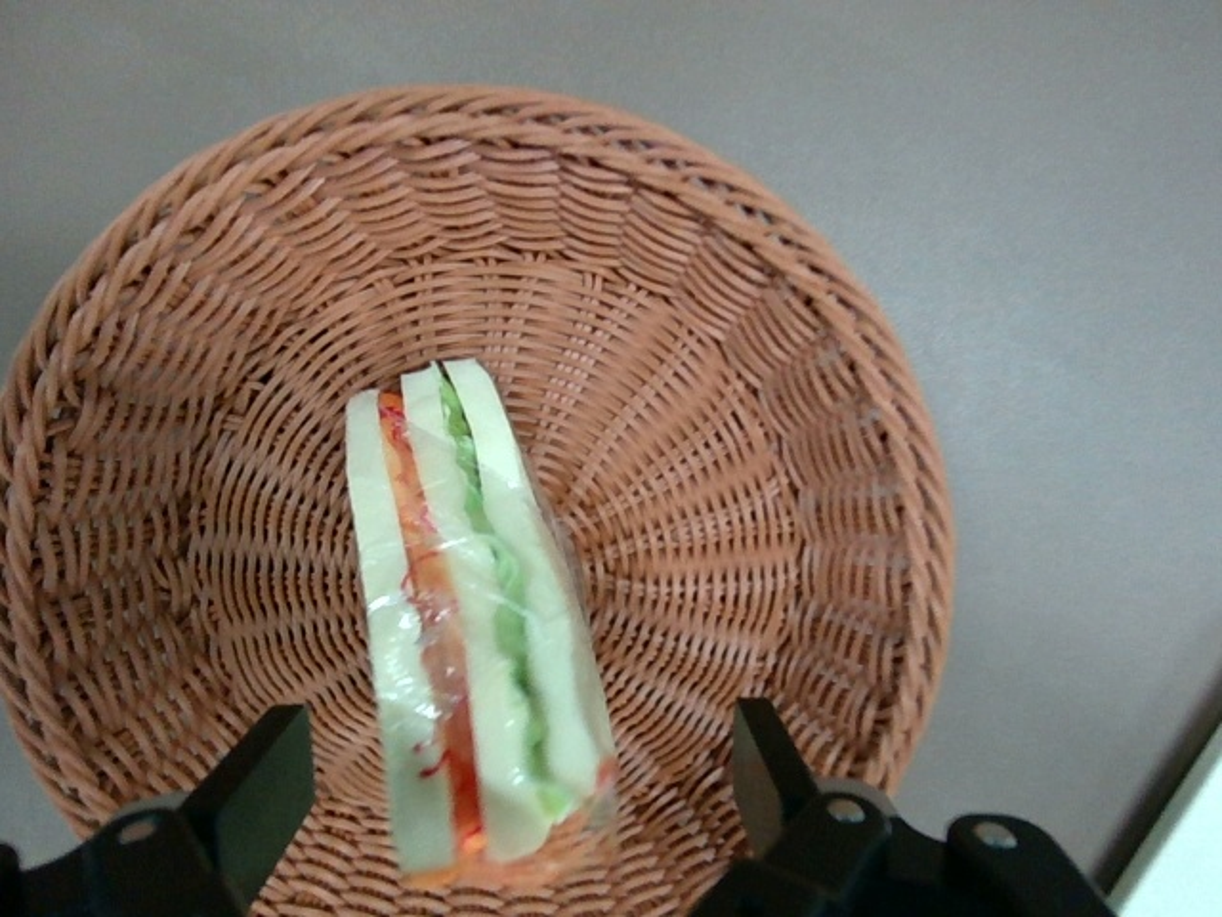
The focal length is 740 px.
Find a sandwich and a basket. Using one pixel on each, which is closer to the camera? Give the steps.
Sandwich: at (499, 749), depth ≈ 17.5 cm
Basket: at (707, 383), depth ≈ 25.5 cm
Compare the depths: 17.5 < 25.5
Closer: sandwich
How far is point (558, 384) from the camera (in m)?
0.253
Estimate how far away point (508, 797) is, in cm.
17.4
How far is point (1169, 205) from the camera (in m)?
0.259
